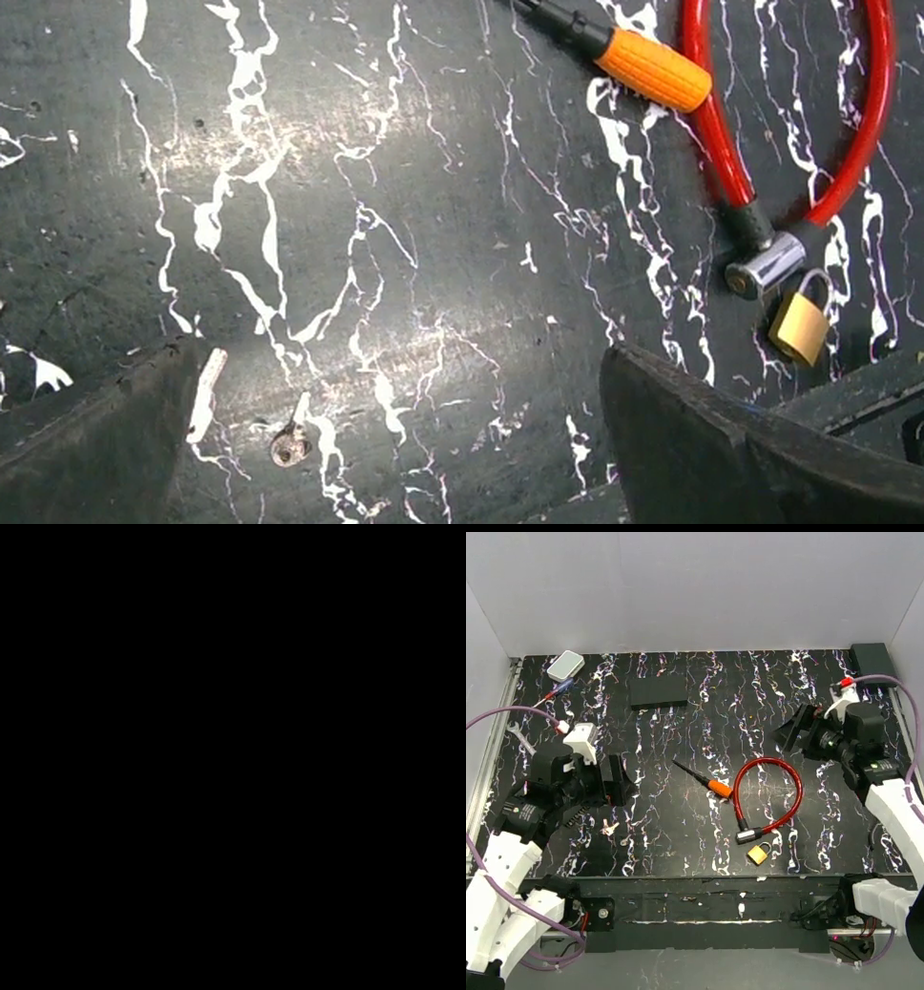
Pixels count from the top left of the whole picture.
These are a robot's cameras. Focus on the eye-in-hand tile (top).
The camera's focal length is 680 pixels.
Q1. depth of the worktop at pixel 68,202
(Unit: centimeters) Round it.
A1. 26 centimeters

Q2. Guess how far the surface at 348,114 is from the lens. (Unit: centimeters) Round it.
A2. 31 centimeters

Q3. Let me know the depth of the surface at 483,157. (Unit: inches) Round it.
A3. 14 inches

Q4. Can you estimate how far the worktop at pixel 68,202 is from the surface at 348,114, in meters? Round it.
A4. 0.13 meters

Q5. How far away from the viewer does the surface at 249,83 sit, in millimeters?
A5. 295 millimeters

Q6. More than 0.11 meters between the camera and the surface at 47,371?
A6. yes

